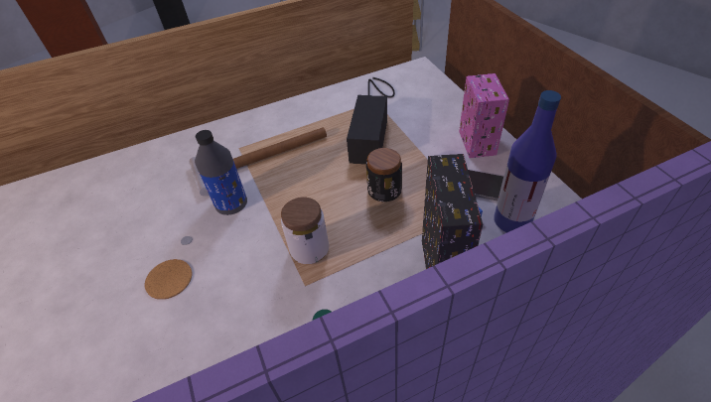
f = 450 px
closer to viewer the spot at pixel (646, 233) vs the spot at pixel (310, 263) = spot at pixel (646, 233)
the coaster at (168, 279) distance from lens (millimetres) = 864
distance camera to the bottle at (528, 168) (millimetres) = 752
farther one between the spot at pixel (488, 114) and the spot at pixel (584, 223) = spot at pixel (488, 114)
